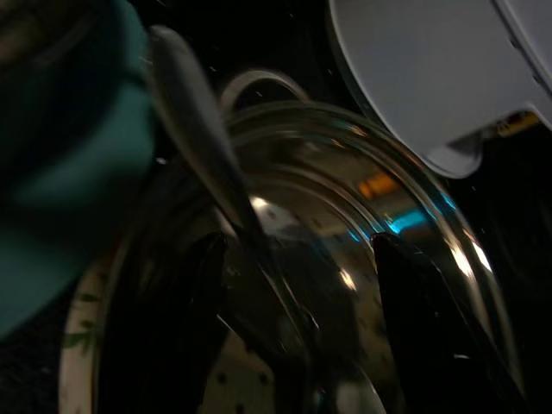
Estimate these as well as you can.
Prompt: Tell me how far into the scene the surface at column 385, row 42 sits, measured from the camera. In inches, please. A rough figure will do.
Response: 10 in

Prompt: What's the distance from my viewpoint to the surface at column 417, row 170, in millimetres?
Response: 208 mm

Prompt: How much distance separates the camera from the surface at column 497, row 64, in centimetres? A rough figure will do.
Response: 22 cm

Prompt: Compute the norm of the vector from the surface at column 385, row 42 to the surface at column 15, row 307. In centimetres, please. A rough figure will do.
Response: 27 cm

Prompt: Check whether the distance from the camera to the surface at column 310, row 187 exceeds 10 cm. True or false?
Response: True

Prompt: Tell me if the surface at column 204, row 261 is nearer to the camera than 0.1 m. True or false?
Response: True

